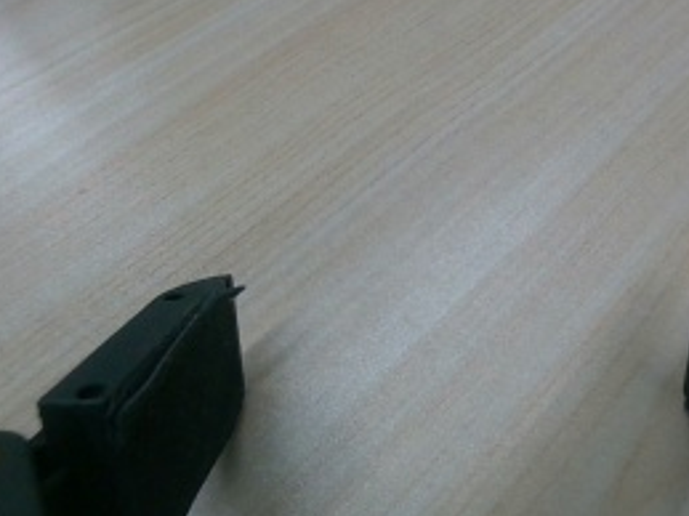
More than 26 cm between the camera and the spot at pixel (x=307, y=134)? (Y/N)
N.
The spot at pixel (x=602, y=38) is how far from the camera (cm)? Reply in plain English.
The depth of the spot at pixel (x=602, y=38) is 14.3 cm.
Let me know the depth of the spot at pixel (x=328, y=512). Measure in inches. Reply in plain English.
From where the picture was taken, the spot at pixel (x=328, y=512) is about 3.8 in away.
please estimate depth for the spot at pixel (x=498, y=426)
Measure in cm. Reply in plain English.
Seen from the camera, the spot at pixel (x=498, y=426) lies at a depth of 9.9 cm.
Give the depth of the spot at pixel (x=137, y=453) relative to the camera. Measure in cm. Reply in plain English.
Along the camera's viewing axis, the spot at pixel (x=137, y=453) is 6.6 cm out.
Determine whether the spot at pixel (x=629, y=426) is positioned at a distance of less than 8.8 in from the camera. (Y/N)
Y.
